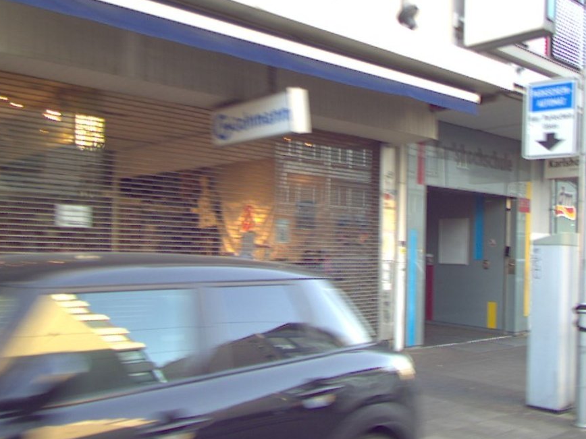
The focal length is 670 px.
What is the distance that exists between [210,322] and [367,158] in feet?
21.4

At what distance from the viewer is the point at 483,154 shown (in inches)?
450

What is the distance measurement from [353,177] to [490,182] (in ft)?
9.39

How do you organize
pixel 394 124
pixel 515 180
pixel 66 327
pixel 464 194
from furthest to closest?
1. pixel 464 194
2. pixel 515 180
3. pixel 394 124
4. pixel 66 327

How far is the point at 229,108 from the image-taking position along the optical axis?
707 centimetres

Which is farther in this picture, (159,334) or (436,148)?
(436,148)

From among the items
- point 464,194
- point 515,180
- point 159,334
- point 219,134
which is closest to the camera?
point 159,334

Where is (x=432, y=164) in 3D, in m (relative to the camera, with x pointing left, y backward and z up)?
(-2.10, -10.46, 0.79)

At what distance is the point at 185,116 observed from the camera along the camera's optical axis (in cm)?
854

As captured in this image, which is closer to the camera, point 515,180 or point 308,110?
point 308,110

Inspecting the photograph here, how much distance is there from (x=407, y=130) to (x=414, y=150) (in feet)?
3.29

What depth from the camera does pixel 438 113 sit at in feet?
31.0

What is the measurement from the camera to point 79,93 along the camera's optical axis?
6.39m

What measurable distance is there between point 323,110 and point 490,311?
648 centimetres

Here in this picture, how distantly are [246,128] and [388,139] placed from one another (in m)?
3.33

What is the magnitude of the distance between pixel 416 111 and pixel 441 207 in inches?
186

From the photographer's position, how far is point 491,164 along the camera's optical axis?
1165 cm

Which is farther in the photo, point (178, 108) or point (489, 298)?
point (489, 298)

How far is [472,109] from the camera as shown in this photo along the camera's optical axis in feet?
33.4

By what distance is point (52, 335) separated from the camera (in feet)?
11.4

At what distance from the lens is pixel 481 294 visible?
12.8m

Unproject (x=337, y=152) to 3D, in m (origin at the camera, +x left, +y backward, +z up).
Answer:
(-0.65, -10.34, 0.97)

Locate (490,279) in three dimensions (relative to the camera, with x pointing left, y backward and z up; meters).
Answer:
(-3.63, -12.70, -1.09)
